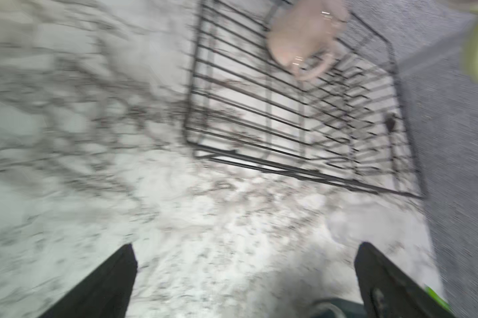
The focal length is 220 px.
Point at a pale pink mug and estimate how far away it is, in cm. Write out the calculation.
Pixel: (306, 28)
Endpoints: (290, 6), (335, 59)
Apparent size = √((335 - 290)² + (59 - 6)²) = 70 px
Real size ≈ 11.0 cm
Depth = focal length · real size / apparent size = 220 · 11.0 / 70 = 34.6 cm
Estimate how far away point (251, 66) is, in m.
0.40
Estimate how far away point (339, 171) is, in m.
0.46
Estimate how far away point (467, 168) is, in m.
0.60
